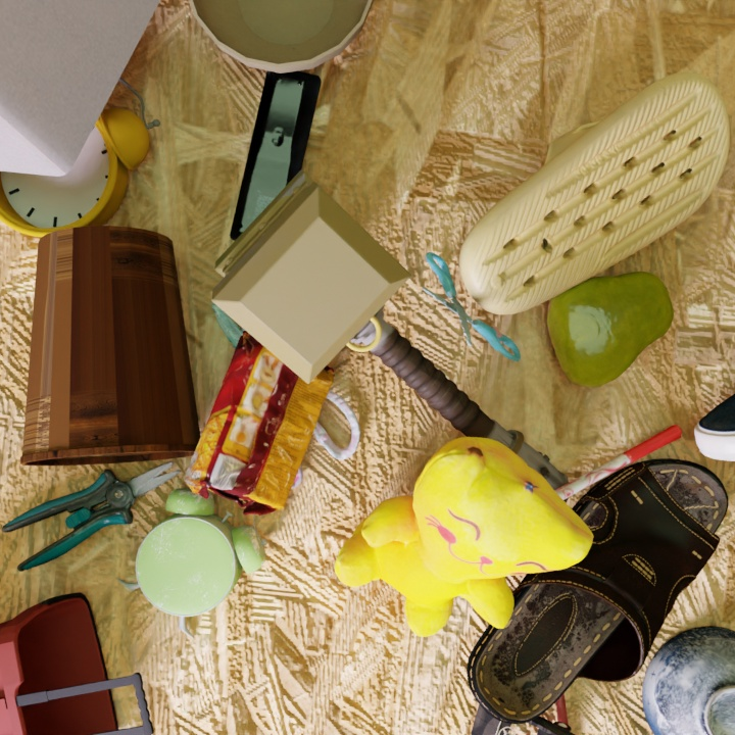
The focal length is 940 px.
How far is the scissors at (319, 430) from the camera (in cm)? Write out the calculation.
Edges: (212, 305), (296, 485)
Actual size across the view ≈ 16.5 cm
Apparent size = √((296 - 212)² + (485 - 305)²) = 199 px
Distance = focal length × actual size / apparent size = 940 × 16.5 / 199 = 77.9 cm
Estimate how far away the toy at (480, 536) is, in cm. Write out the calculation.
Edges: (406, 621), (550, 484)
Actual size across the view ≈ 14.9 cm
Apparent size = √((550 - 406)² + (621 - 484)²) = 199 px
Distance = focal length × actual size / apparent size = 940 × 14.9 / 199 = 70.4 cm
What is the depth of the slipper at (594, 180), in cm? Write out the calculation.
Edges: (468, 292), (726, 112)
Actual size across the view ≈ 25.5 cm
Apparent size = √((726 - 468)² + (292 - 112)²) = 315 px
Distance = focal length × actual size / apparent size = 940 × 25.5 / 315 = 76.1 cm
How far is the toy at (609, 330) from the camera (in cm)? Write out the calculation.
Edges: (554, 354), (668, 293)
Actual size across the view ≈ 10.6 cm
Apparent size = √((668 - 554)² + (354 - 293)²) = 129 px
Distance = focal length × actual size / apparent size = 940 × 10.6 / 129 = 77.2 cm
